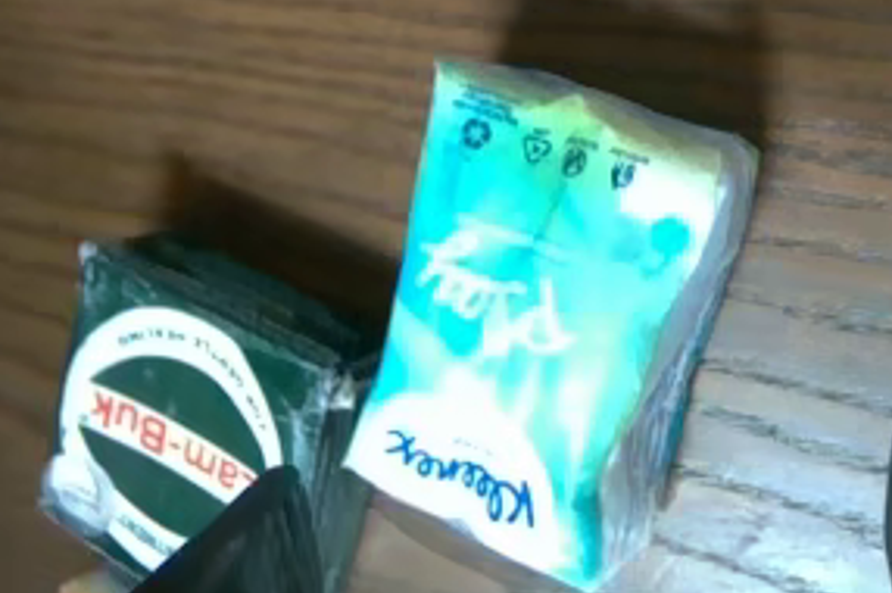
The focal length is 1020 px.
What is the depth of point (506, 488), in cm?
15.7
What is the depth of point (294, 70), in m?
0.204
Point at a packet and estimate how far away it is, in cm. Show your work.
Pixel: (578, 207)
Edges: (470, 531), (607, 96)
Span in the image = sqrt((607 - 470)^2 + (531 - 96)^2) = 456 px
True span ≈ 7.3 cm
Depth = focal length * true span / span in the image = 1020 * 7.3 / 456 = 16.3 cm
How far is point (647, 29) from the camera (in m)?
0.175
